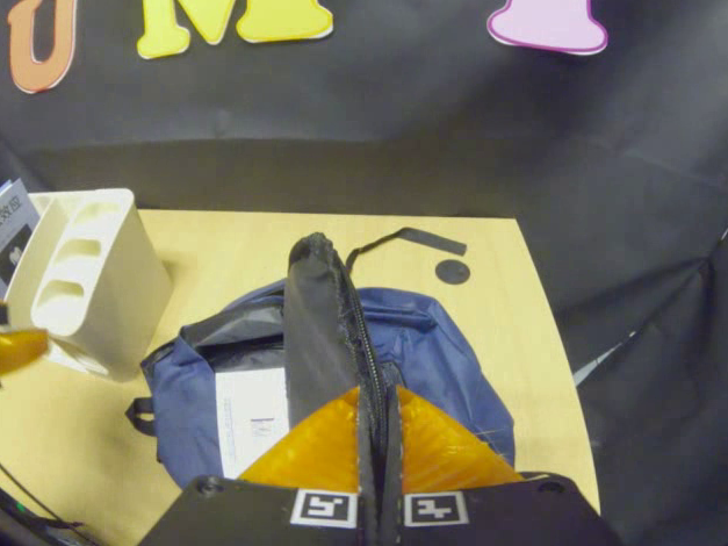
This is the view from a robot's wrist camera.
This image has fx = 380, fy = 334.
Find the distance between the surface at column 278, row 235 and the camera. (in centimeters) 68.6
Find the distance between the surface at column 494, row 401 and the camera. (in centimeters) 37.5
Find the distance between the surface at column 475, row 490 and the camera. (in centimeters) 7.0
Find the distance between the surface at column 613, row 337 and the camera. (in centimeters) 75.2
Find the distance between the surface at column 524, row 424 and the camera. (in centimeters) 38.3
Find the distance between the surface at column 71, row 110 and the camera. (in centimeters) 57.0
